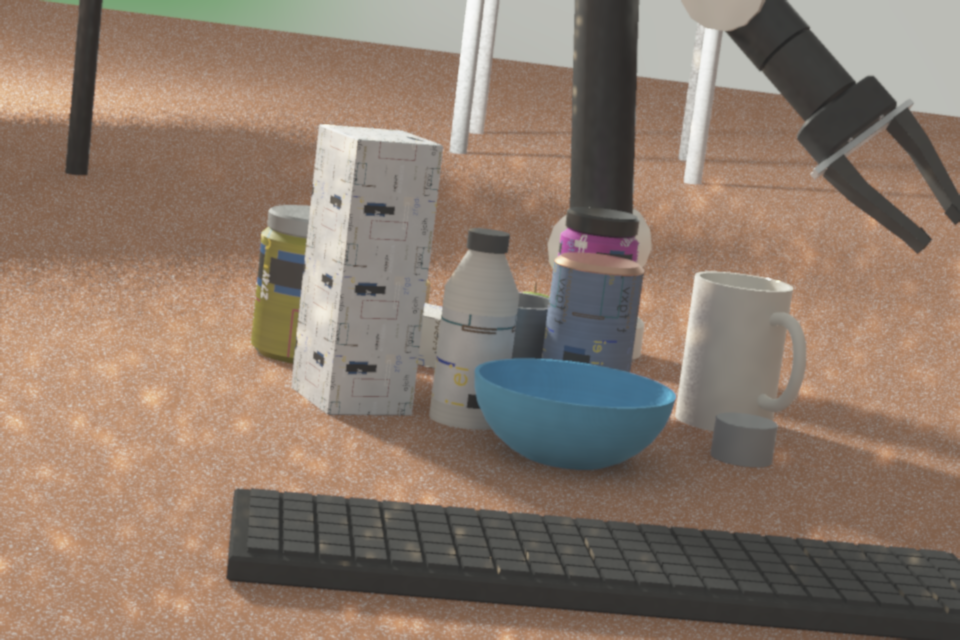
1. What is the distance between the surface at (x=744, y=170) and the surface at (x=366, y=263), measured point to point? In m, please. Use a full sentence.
Measured point to point, the surface at (x=744, y=170) and the surface at (x=366, y=263) are 2.22 meters apart.
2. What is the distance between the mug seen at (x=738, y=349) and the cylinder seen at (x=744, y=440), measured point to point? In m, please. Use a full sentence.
Measured point to point, the mug seen at (x=738, y=349) and the cylinder seen at (x=744, y=440) are 0.11 meters apart.
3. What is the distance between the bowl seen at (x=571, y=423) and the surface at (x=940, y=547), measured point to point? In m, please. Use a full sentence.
Measured point to point, the bowl seen at (x=571, y=423) and the surface at (x=940, y=547) are 0.25 meters apart.
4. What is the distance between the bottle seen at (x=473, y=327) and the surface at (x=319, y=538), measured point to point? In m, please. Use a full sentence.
Measured point to point, the bottle seen at (x=473, y=327) and the surface at (x=319, y=538) are 0.37 meters apart.
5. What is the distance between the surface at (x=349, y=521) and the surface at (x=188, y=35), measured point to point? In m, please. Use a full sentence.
Measured point to point, the surface at (x=349, y=521) and the surface at (x=188, y=35) are 4.34 meters apart.
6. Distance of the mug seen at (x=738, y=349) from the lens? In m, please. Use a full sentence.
Looking through the camera, the mug seen at (x=738, y=349) is about 1.51 meters away.
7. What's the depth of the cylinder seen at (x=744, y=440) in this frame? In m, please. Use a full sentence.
The camera is separated from the cylinder seen at (x=744, y=440) by 1.42 meters.
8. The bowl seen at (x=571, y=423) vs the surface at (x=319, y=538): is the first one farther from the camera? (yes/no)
Yes.
